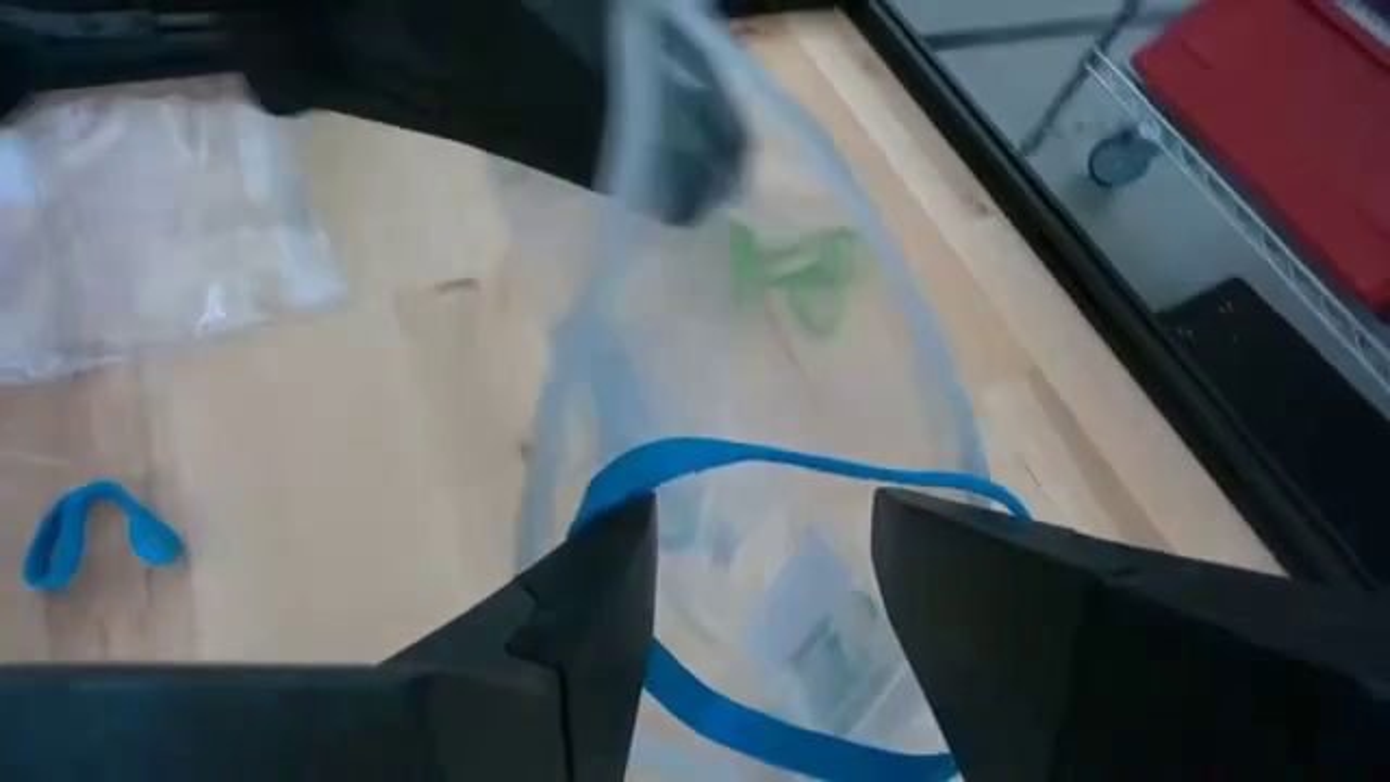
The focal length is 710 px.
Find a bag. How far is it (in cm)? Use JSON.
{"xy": [746, 333], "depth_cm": 35.5}
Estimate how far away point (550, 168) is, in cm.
9.7
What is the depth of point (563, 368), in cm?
32.6
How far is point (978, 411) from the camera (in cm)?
35.7
